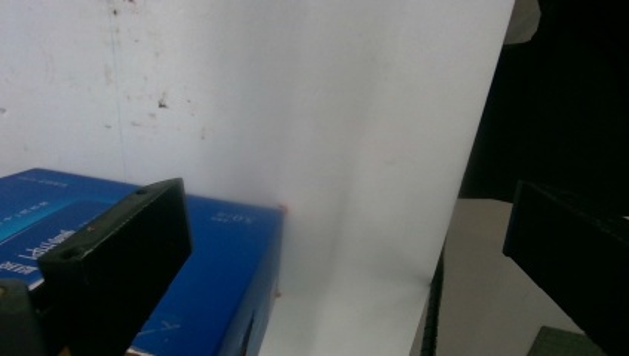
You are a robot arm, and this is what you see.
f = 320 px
The surface at [163, 324] and the surface at [362, 140] sit about 0.186 m from each other.
The Euclidean distance from the surface at [518, 152] to the white tabletop near [297, 111] measures 0.273 m.
Of the surface at [150, 328] and the surface at [304, 117], the camera is farther from the surface at [304, 117].
Of the surface at [163, 324] and the surface at [441, 95], the shallower in depth is the surface at [163, 324].
